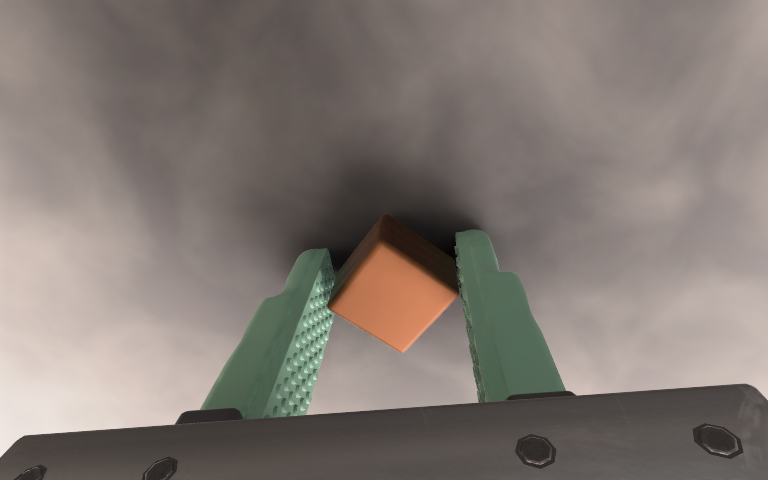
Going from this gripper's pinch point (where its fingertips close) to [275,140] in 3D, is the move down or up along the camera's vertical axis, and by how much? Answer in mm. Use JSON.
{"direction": "up", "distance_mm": 39}

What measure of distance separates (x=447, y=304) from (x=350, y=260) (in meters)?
0.035

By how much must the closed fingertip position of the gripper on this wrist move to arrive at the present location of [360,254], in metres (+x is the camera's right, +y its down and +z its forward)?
(-0.011, -0.004, -0.017)

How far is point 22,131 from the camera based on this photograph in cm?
14.0

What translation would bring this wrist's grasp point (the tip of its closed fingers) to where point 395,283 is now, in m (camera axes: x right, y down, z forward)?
(0.000, 0.004, -0.023)

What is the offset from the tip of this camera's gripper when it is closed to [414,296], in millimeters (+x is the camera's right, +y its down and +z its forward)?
(5, 8, -21)

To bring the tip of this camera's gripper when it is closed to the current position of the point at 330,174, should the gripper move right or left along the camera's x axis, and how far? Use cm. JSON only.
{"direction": "left", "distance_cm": 2.1}

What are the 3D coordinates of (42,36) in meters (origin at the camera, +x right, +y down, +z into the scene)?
(-0.098, -0.058, 0.127)

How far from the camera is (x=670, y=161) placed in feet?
0.430

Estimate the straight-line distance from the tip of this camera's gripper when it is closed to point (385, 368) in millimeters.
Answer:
47

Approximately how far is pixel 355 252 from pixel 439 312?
0.034 meters

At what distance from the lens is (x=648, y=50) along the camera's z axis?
11.9 cm

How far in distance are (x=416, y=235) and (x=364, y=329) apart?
0.112 ft

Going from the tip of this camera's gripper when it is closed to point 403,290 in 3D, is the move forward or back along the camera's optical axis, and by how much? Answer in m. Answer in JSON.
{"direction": "back", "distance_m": 0.022}

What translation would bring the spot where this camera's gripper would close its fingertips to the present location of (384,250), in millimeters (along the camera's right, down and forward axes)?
(-4, -6, -27)

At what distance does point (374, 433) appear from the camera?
0.061 metres

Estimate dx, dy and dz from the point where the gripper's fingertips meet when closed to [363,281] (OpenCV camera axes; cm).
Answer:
(-1.0, 0.4, -2.2)

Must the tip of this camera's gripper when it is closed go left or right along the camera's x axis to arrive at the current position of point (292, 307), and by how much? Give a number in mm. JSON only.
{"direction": "left", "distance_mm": 28}

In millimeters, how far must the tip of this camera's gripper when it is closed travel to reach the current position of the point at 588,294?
68

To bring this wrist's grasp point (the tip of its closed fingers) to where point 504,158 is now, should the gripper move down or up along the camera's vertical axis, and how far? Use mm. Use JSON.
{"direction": "up", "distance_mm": 33}
